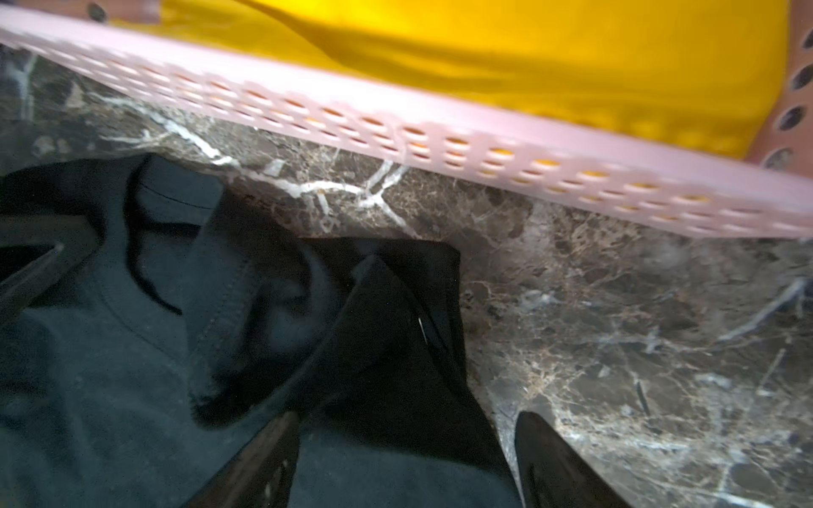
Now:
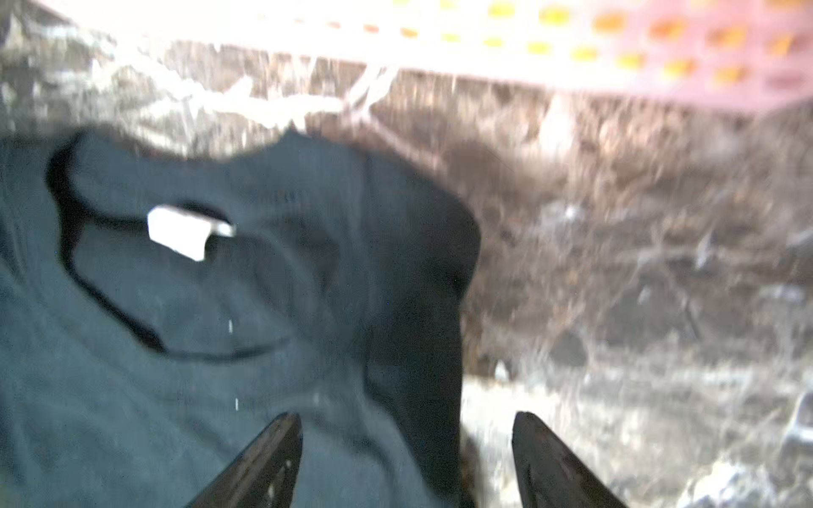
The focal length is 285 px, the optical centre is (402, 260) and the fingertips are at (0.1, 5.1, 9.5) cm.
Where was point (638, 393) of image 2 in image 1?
[596, 454]
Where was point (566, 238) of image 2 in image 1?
[541, 319]
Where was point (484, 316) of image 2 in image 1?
[470, 379]
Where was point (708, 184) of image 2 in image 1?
[657, 286]
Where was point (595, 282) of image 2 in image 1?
[563, 358]
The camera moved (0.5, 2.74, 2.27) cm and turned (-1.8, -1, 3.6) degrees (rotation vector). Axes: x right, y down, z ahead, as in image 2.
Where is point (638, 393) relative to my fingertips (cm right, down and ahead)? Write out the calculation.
In image 1: (596, 454)
Lens distortion: small, but non-square pixels can throw off triangulation
Estimated depth ≈ 12.1 cm
Right of the camera ≈ 10.1 cm
Down from the camera ≈ 5.3 cm
From the fingertips = (right, down, depth) - fingertips = (10.1, 5.3, 12.1) - (0.1, 5.1, 9.5) = (10.0, 0.2, 2.6) cm
Would the fingertips close on that exact spot? no
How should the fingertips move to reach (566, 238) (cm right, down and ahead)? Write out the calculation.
In image 1: (541, 319)
Lens distortion: small, but non-square pixels can throw off triangulation
Estimated depth ≈ 12.1 cm
Right of the camera = (x - centre x) · depth / focal length = (566 - 402) · 12.1 / 285 = 7.0 cm
Down from the camera = (y - centre y) · depth / focal length = (238 - 260) · 12.1 / 285 = -0.9 cm
From the fingertips = (right, down, depth) - fingertips = (7.0, -0.9, 12.1) - (0.1, 5.1, 9.5) = (6.9, -6.0, 2.6) cm
Would the fingertips close on that exact spot? no
